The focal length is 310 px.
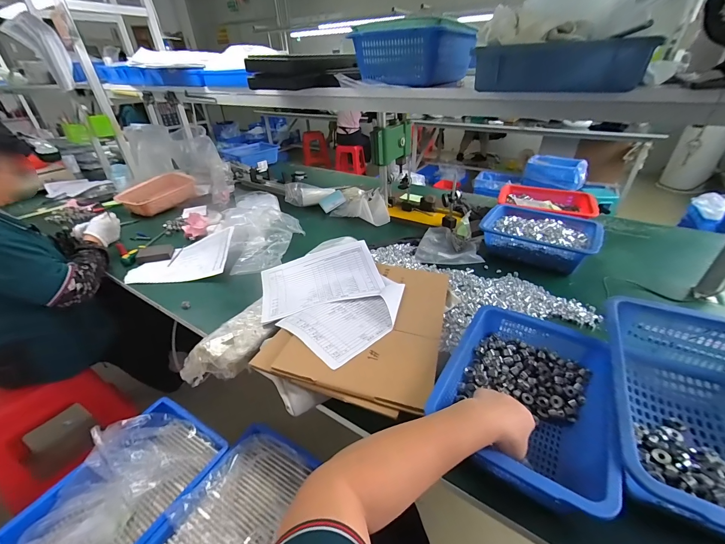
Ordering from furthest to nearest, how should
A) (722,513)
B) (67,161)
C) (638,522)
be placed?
(67,161) → (638,522) → (722,513)

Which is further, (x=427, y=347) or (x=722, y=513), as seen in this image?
(x=427, y=347)

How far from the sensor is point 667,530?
39.0 cm

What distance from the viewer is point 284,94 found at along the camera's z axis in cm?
87.3

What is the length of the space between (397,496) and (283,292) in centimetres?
53.2

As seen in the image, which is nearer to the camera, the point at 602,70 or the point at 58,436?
the point at 602,70

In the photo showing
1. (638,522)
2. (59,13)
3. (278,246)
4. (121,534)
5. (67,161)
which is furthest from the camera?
(67,161)

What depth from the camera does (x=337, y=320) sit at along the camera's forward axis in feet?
2.09

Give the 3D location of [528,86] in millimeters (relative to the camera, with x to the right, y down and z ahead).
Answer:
(299, -333, 557)

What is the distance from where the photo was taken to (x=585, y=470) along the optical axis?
0.40 metres

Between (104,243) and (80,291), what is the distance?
18.2 cm

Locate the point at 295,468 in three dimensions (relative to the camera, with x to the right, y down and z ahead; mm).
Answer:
(-167, 492, 776)

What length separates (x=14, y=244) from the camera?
0.75 meters

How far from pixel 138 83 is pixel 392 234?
1105 mm

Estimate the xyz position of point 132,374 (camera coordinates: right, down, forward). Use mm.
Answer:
(-909, 407, 1225)

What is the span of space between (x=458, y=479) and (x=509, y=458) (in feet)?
0.34

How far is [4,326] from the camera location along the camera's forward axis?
2.638 feet

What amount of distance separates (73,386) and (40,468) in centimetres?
53.2

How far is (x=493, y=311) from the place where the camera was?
2.017ft

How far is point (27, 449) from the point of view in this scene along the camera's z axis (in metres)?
1.17

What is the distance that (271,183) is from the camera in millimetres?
1577

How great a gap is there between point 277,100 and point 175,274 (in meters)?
0.58

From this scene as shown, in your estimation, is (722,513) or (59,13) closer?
(722,513)
